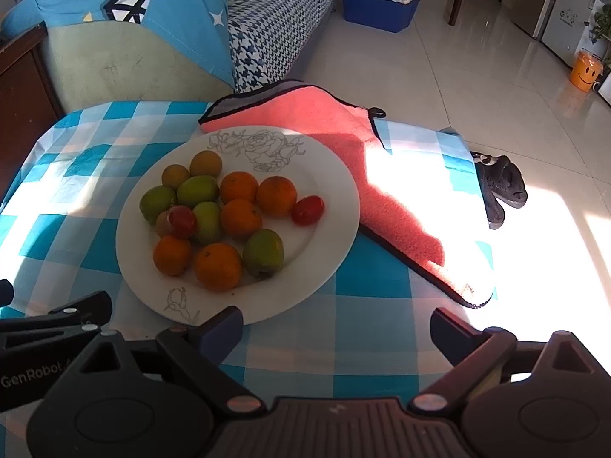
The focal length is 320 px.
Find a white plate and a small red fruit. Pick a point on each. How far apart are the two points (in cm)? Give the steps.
White plate: at (315, 250), depth ≈ 22.4 cm
Small red fruit: at (308, 210), depth ≈ 23.3 cm
Difference in the image plane ≈ 3.0 cm
Depth difference = 23.3 − 22.4 = 0.9 cm
Total distance = √(difference in the image plane² + depth difference²) = √(3.0² + 0.9²) = 3.1 cm
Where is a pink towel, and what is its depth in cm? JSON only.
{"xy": [400, 216], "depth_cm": 23.6}
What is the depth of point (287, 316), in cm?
21.1
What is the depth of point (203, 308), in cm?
19.1
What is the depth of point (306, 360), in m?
0.19
